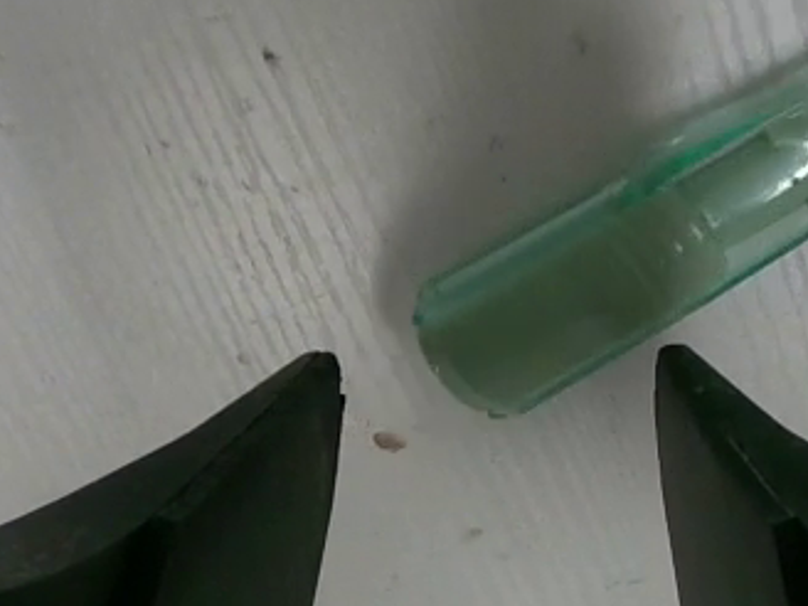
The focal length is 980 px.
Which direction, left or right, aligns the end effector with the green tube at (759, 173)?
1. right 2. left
1.
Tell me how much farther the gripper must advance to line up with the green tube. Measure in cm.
2.3cm
